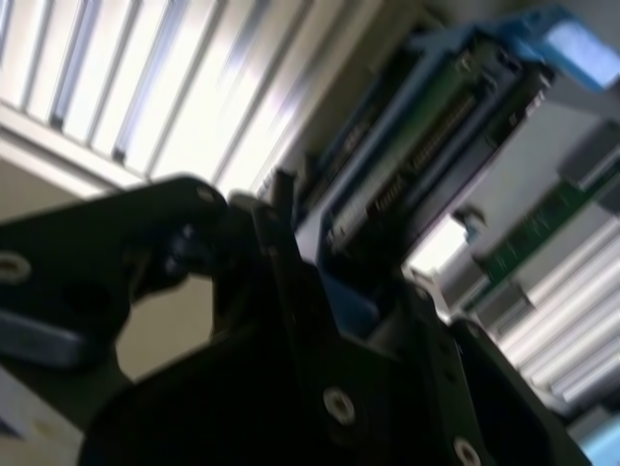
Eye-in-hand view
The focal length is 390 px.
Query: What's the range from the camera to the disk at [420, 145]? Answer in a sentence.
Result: By my estimate, the disk at [420, 145] is 107 millimeters from the camera.
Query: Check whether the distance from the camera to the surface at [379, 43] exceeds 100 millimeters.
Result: Yes.
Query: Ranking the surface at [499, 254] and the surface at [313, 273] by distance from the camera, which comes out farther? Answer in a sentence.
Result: Of the surface at [499, 254] and the surface at [313, 273], the one farther from the camera is the surface at [499, 254].
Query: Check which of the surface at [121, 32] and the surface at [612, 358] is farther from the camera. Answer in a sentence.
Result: From the camera's viewpoint, the farther of the surface at [121, 32] and the surface at [612, 358] is the surface at [612, 358].
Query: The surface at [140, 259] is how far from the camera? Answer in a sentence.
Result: The surface at [140, 259] lies at roughly 86 millimeters from the camera.
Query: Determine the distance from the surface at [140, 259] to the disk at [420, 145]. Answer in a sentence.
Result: A string stretched from the surface at [140, 259] to the disk at [420, 145] would measure 77 millimeters.
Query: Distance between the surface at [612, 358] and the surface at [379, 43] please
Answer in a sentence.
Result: The distance of the surface at [612, 358] from the surface at [379, 43] is about 317 millimeters.
